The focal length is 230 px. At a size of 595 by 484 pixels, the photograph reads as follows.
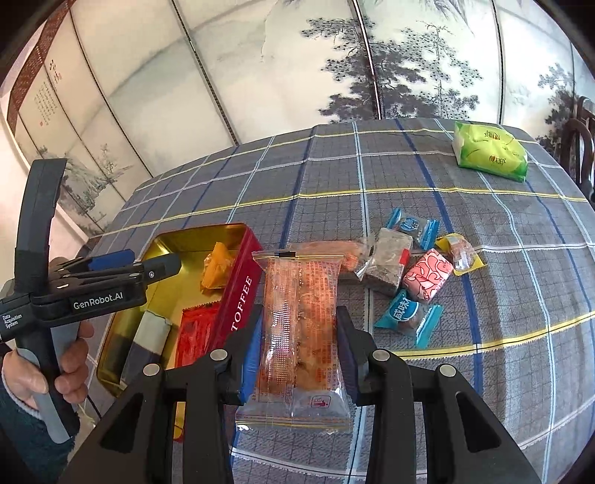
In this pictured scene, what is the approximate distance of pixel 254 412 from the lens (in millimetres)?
90

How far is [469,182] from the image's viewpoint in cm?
26.6

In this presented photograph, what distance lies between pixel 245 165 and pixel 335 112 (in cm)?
34.9

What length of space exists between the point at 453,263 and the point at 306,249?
155 mm

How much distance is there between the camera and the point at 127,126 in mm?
664

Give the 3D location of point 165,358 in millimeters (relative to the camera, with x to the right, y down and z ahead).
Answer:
(-162, 129, 223)

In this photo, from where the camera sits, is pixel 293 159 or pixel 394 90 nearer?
pixel 293 159

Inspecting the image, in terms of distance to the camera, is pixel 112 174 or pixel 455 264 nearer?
pixel 455 264

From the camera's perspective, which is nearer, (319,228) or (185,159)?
(319,228)

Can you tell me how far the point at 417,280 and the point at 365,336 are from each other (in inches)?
4.74

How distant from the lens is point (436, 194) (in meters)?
0.266

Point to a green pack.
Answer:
(489,151)

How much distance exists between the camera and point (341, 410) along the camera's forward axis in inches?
3.55

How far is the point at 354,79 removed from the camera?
1.624 ft

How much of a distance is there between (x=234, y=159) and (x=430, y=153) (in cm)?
43.4

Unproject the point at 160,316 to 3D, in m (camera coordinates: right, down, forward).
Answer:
(-0.176, 0.081, 0.246)

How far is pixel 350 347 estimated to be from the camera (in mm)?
83

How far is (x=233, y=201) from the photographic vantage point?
1.262 ft
